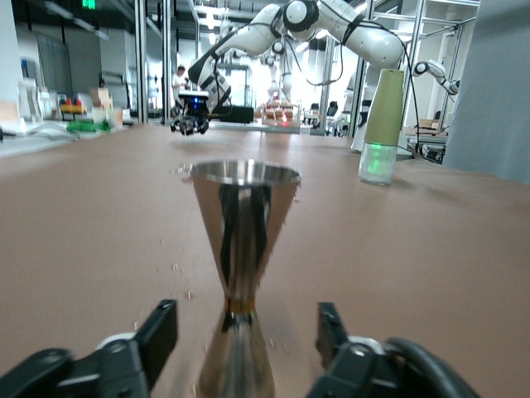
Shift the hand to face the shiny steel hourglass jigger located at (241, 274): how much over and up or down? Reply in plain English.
Move the gripper 0.0 cm left and 3.5 cm up.
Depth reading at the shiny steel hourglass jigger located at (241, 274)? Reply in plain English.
Looks like 13.2 cm.
